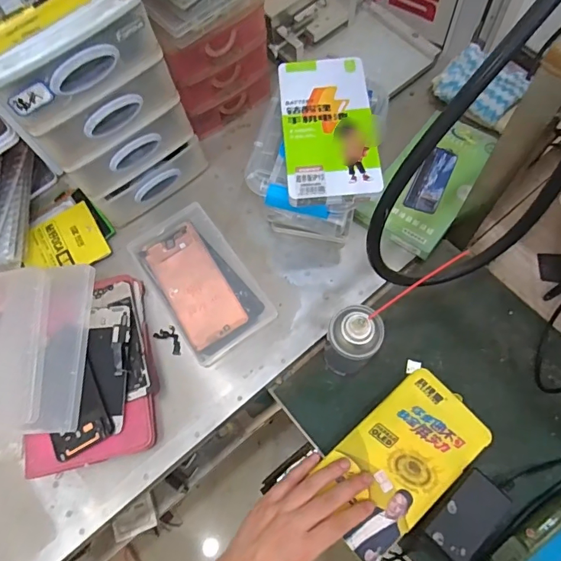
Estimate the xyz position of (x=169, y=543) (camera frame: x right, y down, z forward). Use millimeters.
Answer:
(-283, 670, 1141)

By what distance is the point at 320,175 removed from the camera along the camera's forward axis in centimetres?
44.6

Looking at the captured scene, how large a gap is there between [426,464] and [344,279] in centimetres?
22.3

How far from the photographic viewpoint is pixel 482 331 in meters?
0.538

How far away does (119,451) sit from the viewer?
472 mm

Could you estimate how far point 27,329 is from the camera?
0.497 m

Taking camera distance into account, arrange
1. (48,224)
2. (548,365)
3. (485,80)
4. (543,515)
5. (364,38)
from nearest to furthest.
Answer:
(485,80), (543,515), (548,365), (48,224), (364,38)

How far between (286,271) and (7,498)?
39.6 centimetres

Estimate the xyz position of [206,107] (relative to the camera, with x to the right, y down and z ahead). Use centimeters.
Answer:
(-9.7, -22.8, 59.0)

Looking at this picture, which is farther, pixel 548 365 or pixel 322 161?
pixel 548 365

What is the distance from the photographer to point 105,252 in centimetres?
57.8

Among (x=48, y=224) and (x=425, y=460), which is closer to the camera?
(x=425, y=460)

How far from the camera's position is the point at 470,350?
532 millimetres

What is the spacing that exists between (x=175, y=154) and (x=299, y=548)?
1.508ft

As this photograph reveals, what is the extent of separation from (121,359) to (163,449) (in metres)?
0.110

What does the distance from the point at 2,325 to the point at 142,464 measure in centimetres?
22.5

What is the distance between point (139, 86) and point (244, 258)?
22.2 cm

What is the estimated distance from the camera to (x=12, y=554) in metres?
0.466

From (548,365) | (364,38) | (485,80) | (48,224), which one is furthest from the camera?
(364,38)

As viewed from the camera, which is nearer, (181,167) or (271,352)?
(271,352)

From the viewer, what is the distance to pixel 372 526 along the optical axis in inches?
18.05

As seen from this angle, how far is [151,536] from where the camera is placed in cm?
114.7

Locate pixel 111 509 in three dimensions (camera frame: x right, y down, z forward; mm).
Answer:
(-179, 242, 475)
